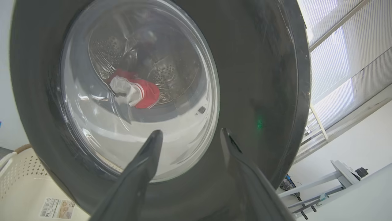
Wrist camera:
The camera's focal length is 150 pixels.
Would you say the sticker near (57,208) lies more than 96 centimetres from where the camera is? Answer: No.
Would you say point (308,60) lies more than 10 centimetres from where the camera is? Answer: Yes.
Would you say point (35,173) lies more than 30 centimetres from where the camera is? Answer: Yes.
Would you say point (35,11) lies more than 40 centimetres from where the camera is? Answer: No.
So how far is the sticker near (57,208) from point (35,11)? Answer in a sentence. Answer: Going straight from the sticker near (57,208) to point (35,11) covers 19.8 inches.
